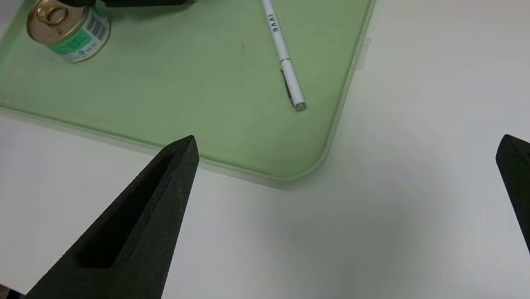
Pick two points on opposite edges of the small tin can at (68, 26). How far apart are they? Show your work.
True size ≈ 7.4 cm
Endpoints: (33, 5), (101, 47)
Size in pixels = sqrt((101 - 33)^2 + (47 - 5)^2) = 80 px
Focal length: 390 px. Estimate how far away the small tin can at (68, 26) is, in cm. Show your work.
Distance = focal length * true size / size in pixels = 390 * 7.4 / 80 = 36.1 cm
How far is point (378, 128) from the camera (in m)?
0.301
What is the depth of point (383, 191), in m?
0.284
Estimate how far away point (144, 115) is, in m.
0.351
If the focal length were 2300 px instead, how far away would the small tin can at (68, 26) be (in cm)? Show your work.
Distance = focal length * true size / size in pixels = 2300 * 7.4 / 80 = 212.8 cm
